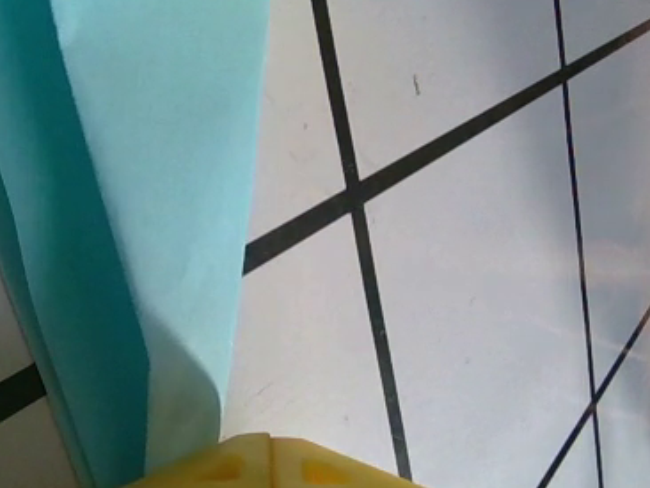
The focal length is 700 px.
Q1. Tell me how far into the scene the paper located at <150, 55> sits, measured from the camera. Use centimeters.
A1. Its depth is about 7.8 centimeters.

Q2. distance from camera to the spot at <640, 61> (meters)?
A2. About 0.245 meters.

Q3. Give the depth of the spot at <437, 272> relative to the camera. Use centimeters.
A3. 14.1 centimeters.

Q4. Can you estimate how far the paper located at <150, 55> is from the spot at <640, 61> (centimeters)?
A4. Around 21.3 centimeters.

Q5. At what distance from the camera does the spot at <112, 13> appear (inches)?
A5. Somewhere near 2.9 inches.

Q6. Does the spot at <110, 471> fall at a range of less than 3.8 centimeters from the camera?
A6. No.

